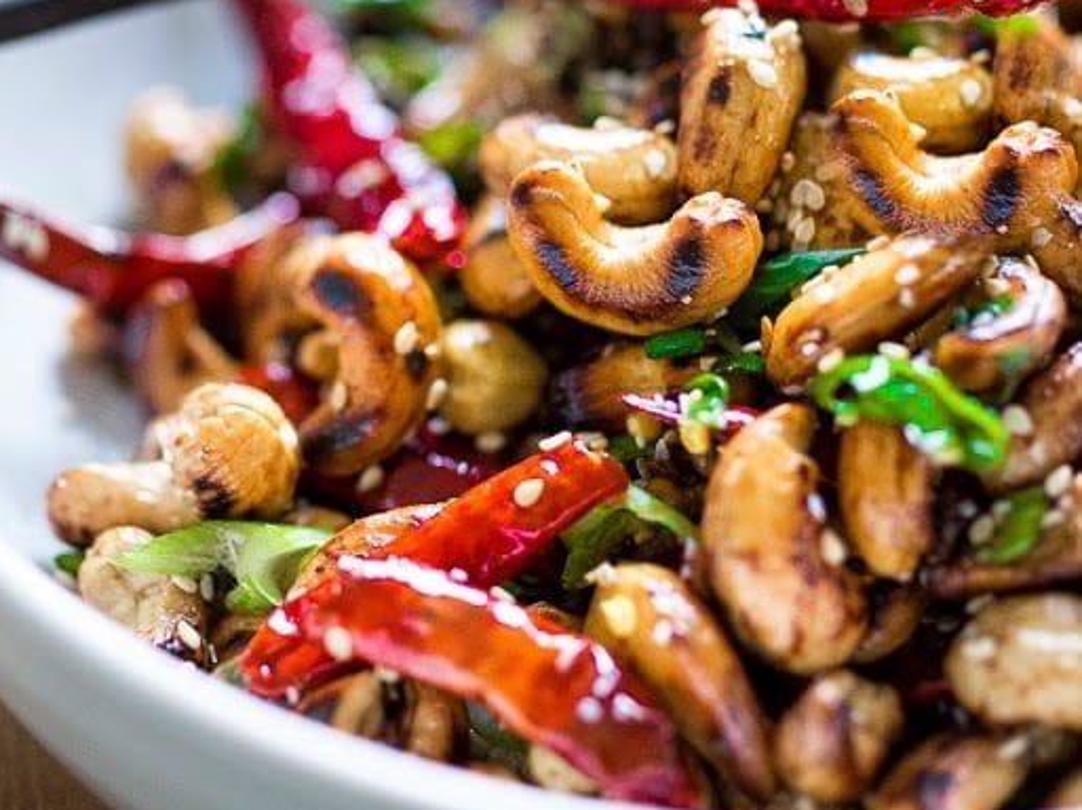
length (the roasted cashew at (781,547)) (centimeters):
2.5
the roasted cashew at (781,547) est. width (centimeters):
1.4
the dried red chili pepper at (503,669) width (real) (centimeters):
1.0
